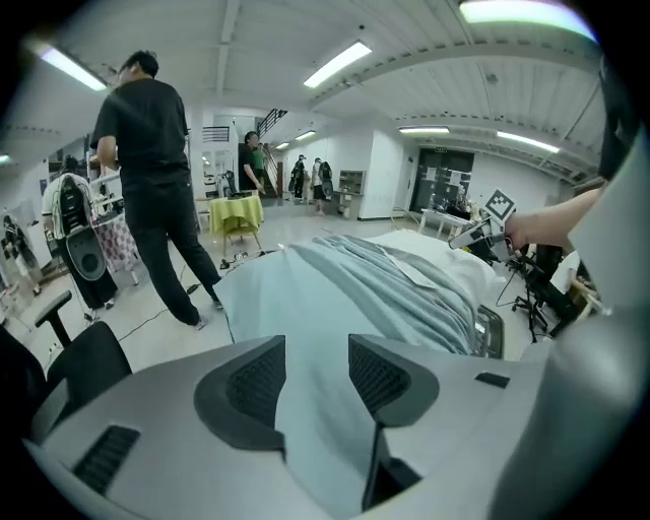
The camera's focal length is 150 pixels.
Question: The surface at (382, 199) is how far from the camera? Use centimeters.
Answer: 410.2 cm

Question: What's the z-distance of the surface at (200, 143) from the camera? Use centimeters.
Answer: 208.0 cm

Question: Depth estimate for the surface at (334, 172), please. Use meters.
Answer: 4.304 m

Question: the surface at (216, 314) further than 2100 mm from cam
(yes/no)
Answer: No

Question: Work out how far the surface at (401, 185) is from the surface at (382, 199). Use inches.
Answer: 43.7 in

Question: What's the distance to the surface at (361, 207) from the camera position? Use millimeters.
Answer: 3912 mm

